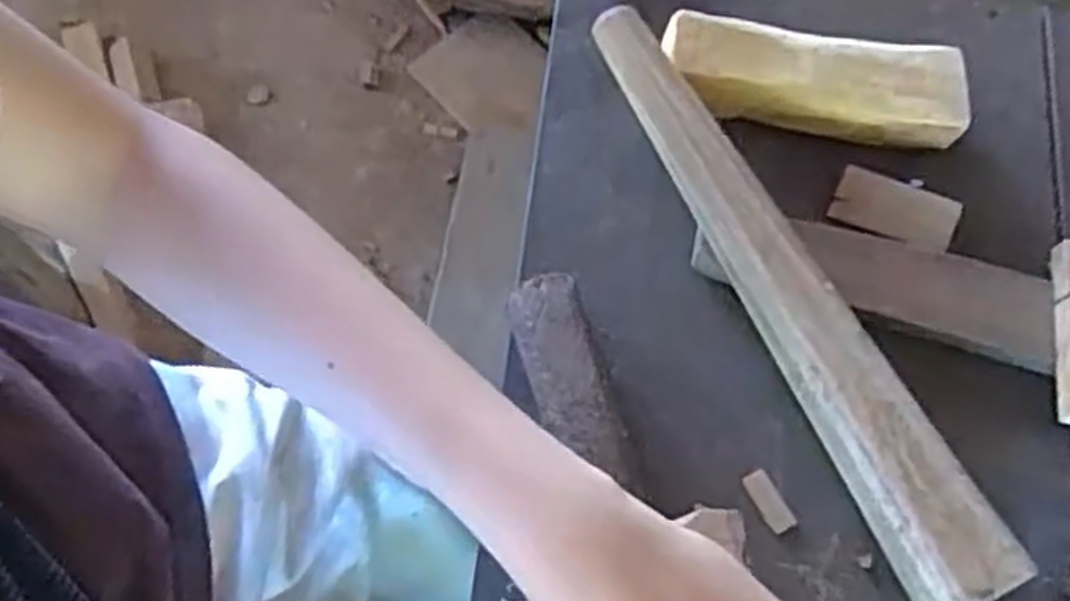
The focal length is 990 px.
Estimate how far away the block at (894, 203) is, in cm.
58.1
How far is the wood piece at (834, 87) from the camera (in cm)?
58.7
